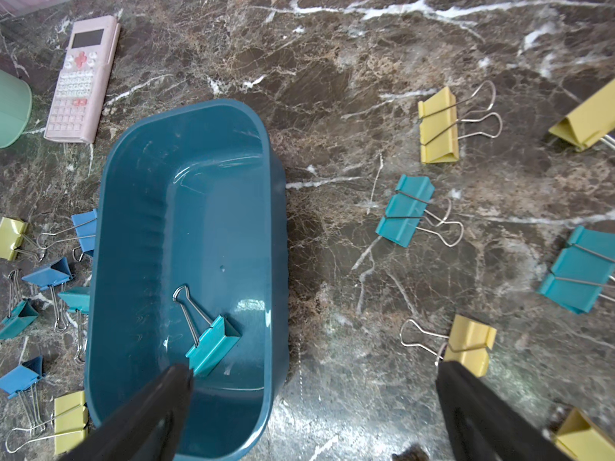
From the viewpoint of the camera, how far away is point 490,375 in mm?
184

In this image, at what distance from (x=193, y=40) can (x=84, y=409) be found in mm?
411

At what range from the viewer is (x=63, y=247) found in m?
0.336

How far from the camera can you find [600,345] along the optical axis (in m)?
0.169

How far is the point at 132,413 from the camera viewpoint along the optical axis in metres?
0.070

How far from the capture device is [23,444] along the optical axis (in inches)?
12.17

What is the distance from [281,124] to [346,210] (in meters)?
0.109

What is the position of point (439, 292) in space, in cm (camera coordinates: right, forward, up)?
(10.3, 20.0, -4.5)

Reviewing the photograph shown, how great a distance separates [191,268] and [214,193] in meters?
0.075

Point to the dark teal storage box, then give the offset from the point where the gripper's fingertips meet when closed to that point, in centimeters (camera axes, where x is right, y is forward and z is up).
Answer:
(184, 224), offset (-13.1, 18.0, 5.7)

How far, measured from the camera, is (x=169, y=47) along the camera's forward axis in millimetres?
328

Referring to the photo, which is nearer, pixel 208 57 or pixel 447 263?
pixel 447 263

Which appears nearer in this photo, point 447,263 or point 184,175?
point 447,263

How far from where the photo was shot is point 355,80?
0.246 meters

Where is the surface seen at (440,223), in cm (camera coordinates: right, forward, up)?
(10.7, 20.6, 0.5)

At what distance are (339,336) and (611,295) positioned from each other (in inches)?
7.41

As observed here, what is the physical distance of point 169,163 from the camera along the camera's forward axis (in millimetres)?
264
